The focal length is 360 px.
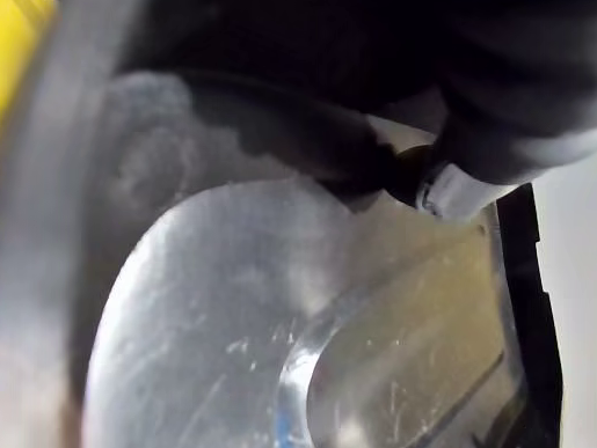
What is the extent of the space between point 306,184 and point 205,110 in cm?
3.1

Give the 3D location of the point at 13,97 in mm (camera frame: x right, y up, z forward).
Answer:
(-51, 23, 69)

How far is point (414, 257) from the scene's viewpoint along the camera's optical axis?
12.2 cm

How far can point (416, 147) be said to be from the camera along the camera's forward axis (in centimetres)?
11.4

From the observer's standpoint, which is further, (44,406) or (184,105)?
(184,105)

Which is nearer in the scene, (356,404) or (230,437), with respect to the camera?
(230,437)

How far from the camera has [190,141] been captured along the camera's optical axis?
8.8 centimetres

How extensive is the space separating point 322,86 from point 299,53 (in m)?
0.010

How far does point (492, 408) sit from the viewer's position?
0.484ft

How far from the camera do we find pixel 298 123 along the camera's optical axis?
100 millimetres

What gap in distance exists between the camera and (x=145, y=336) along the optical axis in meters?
0.072

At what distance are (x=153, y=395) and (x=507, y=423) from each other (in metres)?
0.155

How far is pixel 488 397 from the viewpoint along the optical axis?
0.147 m

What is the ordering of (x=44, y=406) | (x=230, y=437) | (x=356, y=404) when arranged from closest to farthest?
(x=44, y=406), (x=230, y=437), (x=356, y=404)

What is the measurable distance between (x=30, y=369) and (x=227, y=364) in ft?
0.120

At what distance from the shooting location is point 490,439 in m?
0.145

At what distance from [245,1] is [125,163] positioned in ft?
0.152

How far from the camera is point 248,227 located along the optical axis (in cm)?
9.1

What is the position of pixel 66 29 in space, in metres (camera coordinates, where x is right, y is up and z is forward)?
(-0.046, 0.038, 0.076)

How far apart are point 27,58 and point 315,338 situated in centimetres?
8.8

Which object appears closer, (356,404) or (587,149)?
(587,149)

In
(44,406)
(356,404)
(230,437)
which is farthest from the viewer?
(356,404)

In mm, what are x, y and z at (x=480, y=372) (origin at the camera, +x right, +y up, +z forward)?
(75, -61, 145)
